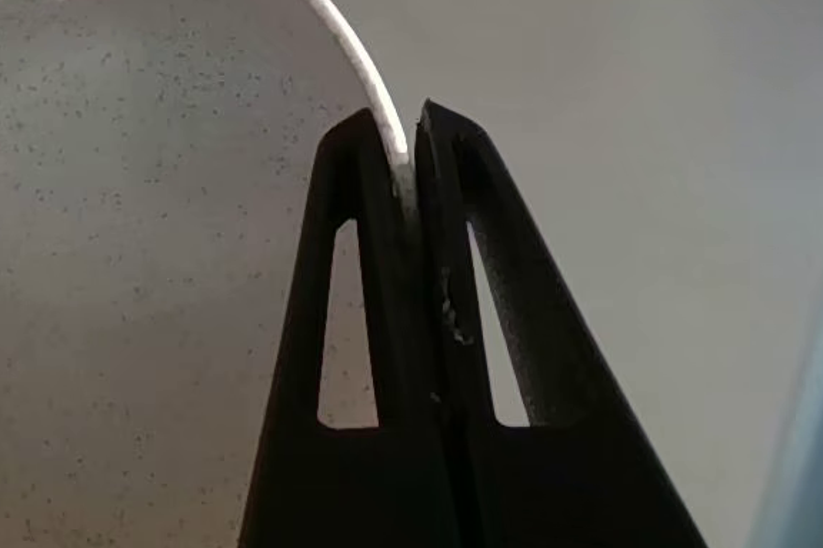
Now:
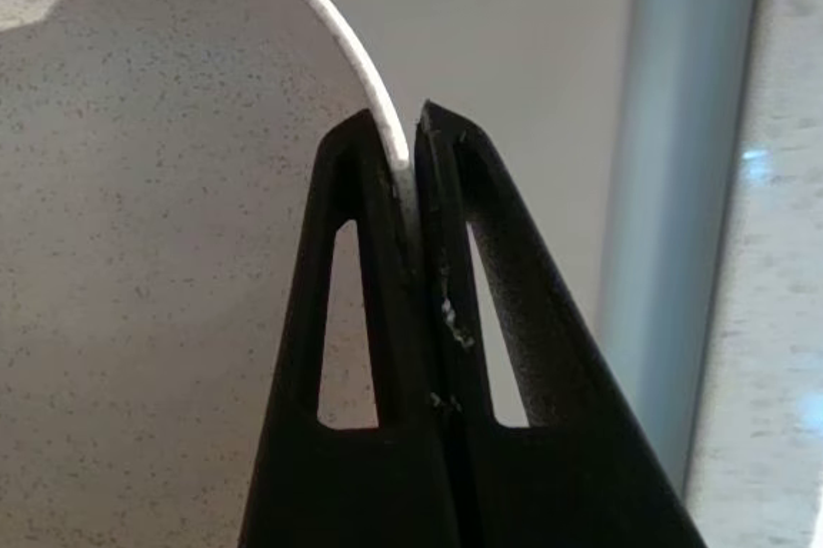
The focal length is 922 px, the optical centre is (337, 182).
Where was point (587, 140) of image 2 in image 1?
out of view
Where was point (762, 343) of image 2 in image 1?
out of view
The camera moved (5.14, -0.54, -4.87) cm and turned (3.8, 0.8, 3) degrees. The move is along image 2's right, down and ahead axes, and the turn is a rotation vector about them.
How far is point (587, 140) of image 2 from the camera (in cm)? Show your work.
Match in image 1: out of view, so can't triangulate
Depth by eye ≈ 29.7 cm
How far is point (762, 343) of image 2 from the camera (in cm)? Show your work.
Match in image 1: out of view, so can't triangulate
Depth by eye ≈ 27.1 cm
